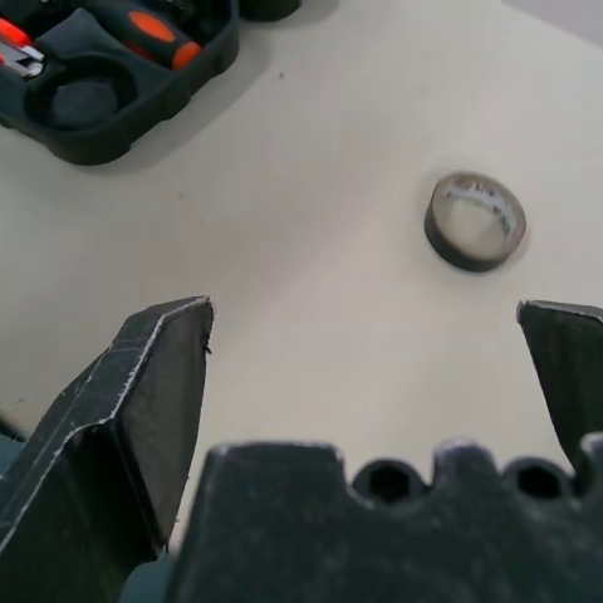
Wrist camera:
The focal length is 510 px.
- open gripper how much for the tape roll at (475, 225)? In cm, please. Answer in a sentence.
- The tape roll at (475, 225) is roughly 5.1 centimeters across.
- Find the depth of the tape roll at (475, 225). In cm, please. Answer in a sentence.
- The depth of the tape roll at (475, 225) is 27.0 centimeters.
